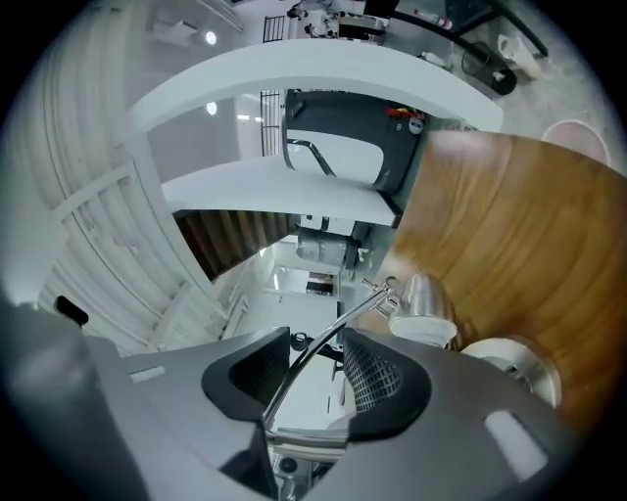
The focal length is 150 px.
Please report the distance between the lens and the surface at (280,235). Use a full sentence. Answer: The estimated depth of the surface at (280,235) from the camera is 9.0 ft.
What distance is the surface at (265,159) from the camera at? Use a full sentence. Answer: Measured from the camera, the surface at (265,159) is 8.3 ft away.
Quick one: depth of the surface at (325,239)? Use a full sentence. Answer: Seen from the camera, the surface at (325,239) lies at a depth of 7.0 ft.
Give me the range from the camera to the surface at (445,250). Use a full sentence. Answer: The camera sees the surface at (445,250) at a depth of 0.6 ft.
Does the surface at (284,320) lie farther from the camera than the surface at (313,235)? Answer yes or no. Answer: yes
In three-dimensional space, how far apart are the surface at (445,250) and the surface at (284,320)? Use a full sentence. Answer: The vector from the surface at (445,250) to the surface at (284,320) has a length of 10.3 ft.
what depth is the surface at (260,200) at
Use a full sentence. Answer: From the viewpoint of this photo, the surface at (260,200) is 3.4 ft away.
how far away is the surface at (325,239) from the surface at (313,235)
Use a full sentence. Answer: The surface at (313,235) and the surface at (325,239) are 0.6 ft apart.
